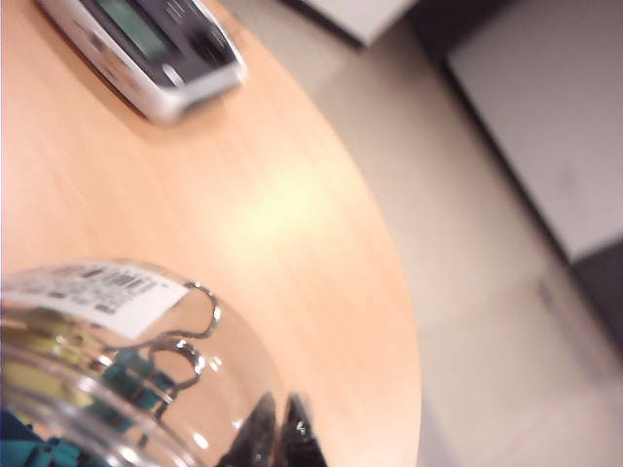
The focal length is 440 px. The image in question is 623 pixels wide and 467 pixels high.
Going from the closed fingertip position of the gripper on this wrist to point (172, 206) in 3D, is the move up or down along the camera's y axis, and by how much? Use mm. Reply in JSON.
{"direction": "up", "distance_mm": 59}

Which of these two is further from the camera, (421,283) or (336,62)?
(336,62)

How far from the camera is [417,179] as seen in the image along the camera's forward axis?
10.112ft

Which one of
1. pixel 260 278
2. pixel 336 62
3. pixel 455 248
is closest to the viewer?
pixel 260 278

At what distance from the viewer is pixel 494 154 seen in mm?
4669

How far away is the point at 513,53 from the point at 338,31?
2.201m

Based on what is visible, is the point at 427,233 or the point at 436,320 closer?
the point at 436,320

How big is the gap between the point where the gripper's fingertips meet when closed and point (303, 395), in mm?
294

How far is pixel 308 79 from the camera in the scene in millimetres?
2691

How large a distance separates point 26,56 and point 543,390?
2.931 meters

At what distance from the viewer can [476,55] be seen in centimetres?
481.1

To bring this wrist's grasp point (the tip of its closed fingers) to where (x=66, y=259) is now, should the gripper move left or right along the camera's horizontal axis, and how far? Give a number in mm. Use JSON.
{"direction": "left", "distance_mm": 157}

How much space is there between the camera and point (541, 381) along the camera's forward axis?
8.715ft

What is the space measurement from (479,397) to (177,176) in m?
2.079

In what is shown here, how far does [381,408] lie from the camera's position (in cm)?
43.1

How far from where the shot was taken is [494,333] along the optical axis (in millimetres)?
2588

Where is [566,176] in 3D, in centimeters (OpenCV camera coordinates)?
(220.4, -49.2, 394.2)

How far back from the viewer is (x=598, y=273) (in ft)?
11.835

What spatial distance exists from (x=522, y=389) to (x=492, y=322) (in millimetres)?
398

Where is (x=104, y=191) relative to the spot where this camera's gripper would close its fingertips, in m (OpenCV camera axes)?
(-0.155, -0.069, 0.248)

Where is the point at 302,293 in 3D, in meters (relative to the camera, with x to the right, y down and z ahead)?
(-0.015, 0.061, 0.440)

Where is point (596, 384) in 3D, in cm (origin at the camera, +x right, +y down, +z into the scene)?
(201.5, 110.4, 320.5)

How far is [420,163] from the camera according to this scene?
3.305 metres

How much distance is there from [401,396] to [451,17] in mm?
5473

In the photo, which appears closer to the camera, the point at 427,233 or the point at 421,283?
the point at 421,283

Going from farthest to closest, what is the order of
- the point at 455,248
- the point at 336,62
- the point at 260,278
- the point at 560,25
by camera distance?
the point at 560,25 → the point at 336,62 → the point at 455,248 → the point at 260,278

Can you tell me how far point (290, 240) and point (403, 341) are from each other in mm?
182
